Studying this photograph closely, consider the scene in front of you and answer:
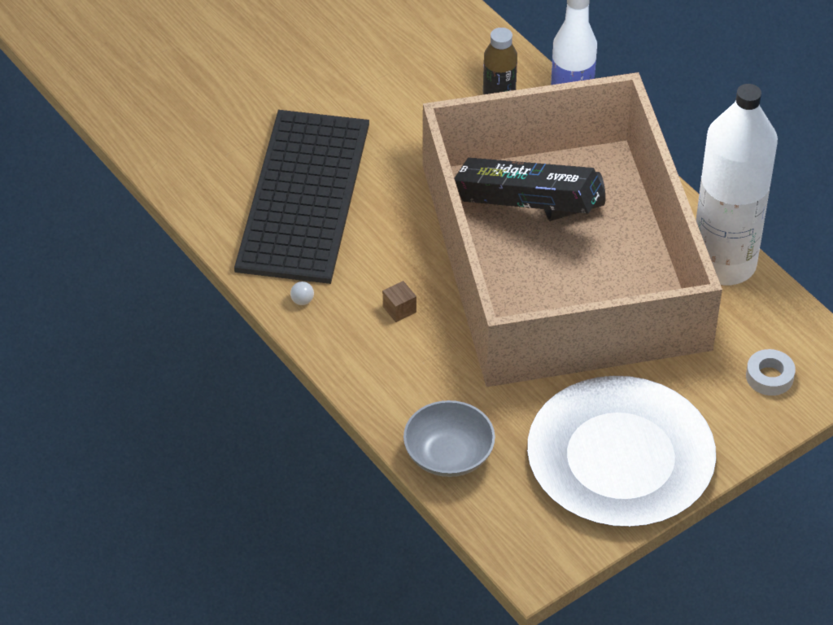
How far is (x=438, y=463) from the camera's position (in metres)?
2.889

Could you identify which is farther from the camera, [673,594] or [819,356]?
[673,594]

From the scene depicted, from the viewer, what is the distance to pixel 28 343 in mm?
3885

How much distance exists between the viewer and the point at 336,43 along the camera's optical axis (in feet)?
11.117

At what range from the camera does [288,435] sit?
3.759 metres

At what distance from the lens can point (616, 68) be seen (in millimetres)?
4314

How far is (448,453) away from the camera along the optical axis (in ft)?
9.512

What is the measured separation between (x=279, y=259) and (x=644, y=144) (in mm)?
518

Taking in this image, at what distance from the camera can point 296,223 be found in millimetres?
3135

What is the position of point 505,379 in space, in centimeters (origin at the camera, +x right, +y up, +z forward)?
(11.3, -8.5, 297.0)

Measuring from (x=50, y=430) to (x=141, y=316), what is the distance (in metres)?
0.275

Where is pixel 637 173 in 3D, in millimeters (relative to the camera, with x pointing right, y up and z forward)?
(304, 191, 3214)

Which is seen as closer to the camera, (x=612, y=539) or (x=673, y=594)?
(x=612, y=539)

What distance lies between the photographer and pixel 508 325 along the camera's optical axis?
2889mm

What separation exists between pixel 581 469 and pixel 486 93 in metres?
0.653

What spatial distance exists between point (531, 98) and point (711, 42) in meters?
1.287

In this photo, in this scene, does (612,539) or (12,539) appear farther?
(12,539)
